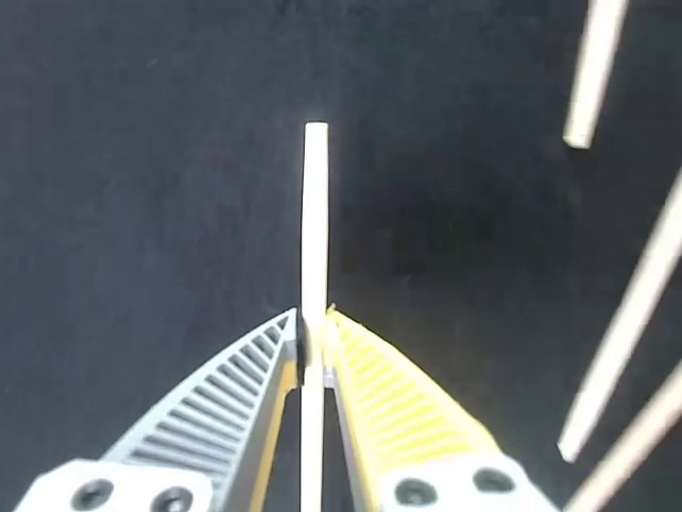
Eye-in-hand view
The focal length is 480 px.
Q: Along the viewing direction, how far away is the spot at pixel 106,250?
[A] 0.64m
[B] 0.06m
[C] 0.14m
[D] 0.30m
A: [C]
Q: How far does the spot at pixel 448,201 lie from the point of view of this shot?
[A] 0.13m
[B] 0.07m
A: [A]
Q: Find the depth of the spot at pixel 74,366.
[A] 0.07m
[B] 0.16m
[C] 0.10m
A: [B]
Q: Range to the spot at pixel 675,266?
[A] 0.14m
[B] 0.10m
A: [A]
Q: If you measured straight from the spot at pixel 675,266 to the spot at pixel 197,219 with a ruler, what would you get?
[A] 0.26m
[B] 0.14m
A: [B]
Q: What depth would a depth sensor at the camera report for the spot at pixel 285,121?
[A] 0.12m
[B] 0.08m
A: [A]
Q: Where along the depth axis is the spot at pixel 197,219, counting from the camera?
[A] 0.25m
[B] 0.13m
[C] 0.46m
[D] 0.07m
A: [B]
